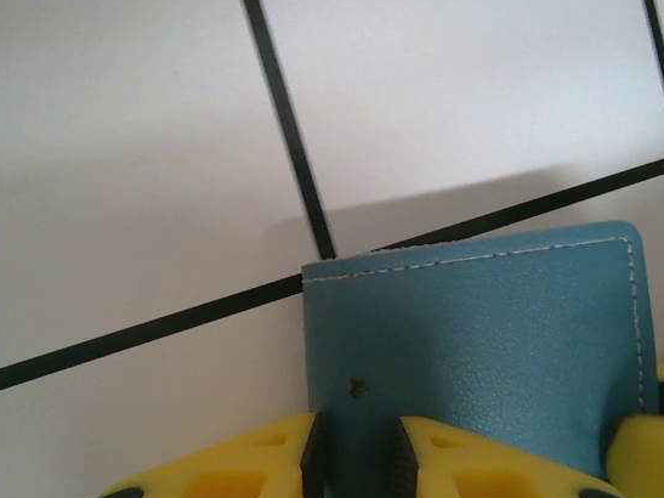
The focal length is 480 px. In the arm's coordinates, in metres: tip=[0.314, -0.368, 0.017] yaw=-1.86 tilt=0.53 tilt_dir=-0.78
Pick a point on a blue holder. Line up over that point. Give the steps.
Blue holder: at (489, 332)
Where the gripper would land: (360, 437)
Offset right in the picture ≈ 0.023 m
Offset up in the picture ≈ 0.020 m
Picture right, in the arm's axes = (cos(yaw), sin(yaw)) = (cos(-1.86), sin(-1.86)) = (-0.285, -0.958)
Picture up, in the arm's axes = (-sin(yaw), cos(yaw)) = (0.958, -0.285)
Move = offset right × picture right + offset up × picture up = 0.023 × (-0.285, -0.958) + 0.020 × (0.958, -0.285) = (0.013, -0.028) m
New position = tip + move = (0.314, -0.368) + (0.013, -0.028) = (0.327, -0.396) m
Length of the move = √(0.013² + (-0.028)²) = 0.031 m
Lined up to begin with (within 0.02 m)? 0.031 ≥ 0.02, so no
